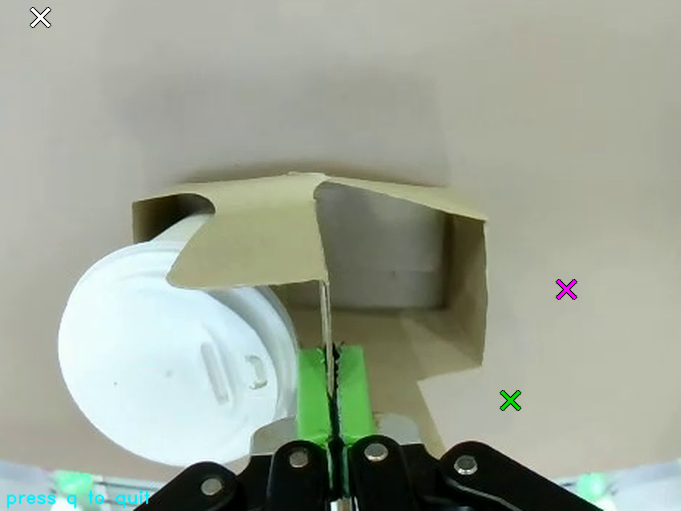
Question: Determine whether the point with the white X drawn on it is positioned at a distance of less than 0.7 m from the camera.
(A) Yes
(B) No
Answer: (A) Yes

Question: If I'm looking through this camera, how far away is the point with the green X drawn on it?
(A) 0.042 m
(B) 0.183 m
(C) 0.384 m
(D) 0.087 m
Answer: (C) 0.384 m

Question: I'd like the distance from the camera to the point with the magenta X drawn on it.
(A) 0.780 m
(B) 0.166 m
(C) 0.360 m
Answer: (C) 0.360 m

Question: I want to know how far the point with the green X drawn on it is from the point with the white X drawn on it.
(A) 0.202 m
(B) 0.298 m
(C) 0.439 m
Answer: (C) 0.439 m

